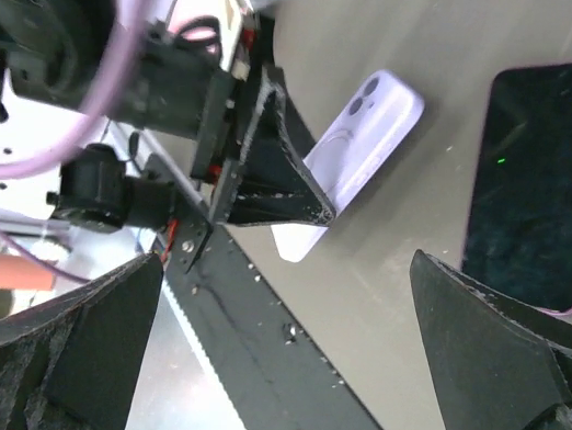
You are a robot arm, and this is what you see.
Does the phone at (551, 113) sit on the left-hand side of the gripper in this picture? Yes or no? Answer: No
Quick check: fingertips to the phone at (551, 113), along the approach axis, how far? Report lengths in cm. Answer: 12.2
